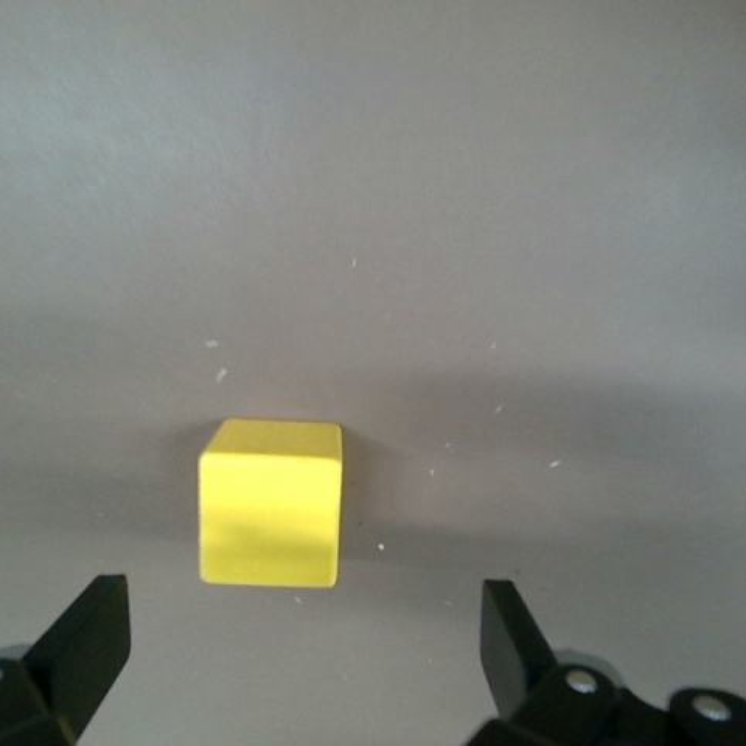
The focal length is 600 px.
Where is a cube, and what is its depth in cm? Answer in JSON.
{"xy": [272, 502], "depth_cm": 19.8}
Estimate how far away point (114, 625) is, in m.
0.142
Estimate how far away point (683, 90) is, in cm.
22.6
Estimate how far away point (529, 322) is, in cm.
24.2
